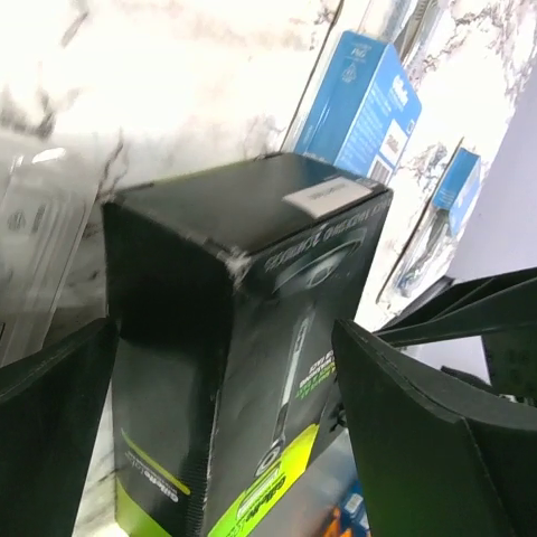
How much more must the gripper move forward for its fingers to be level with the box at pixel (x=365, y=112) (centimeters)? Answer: 10.1 cm
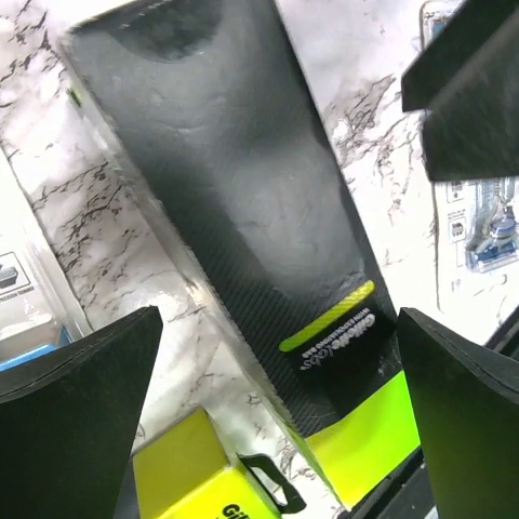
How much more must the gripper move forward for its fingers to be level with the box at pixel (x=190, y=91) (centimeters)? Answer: 1.4 cm
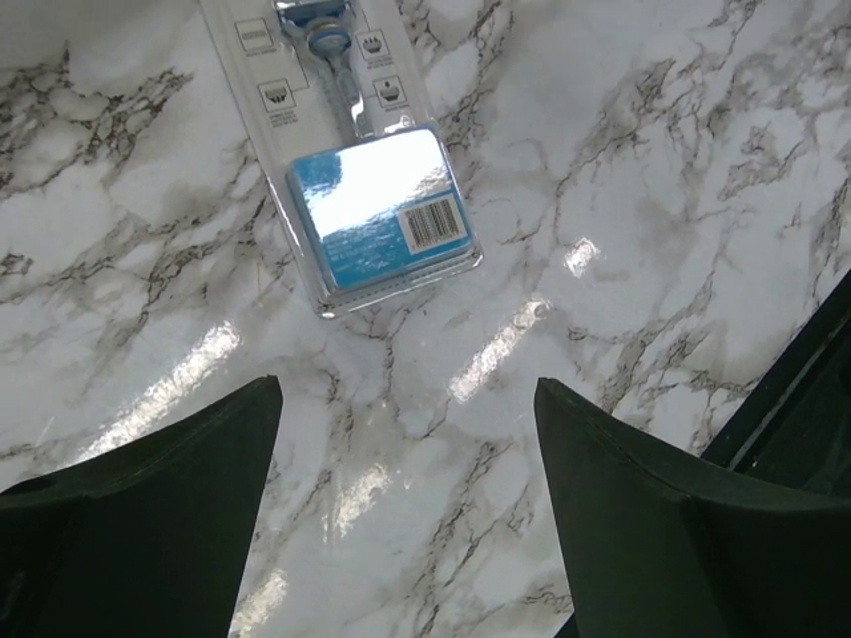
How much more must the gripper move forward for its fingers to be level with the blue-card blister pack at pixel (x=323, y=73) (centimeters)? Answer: 21.2 cm
